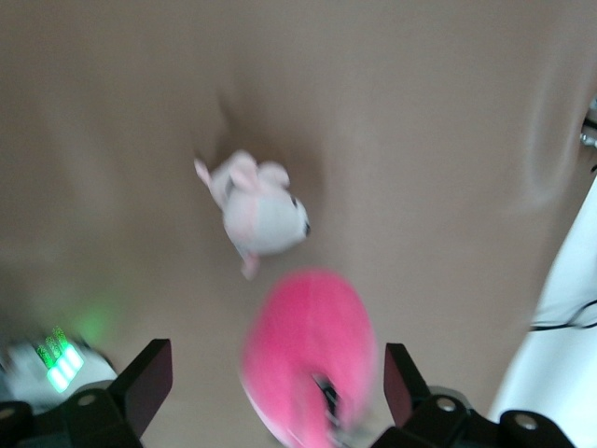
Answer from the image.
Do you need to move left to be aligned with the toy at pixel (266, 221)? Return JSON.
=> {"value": true}
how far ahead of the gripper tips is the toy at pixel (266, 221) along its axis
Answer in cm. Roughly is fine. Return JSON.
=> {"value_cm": 35}
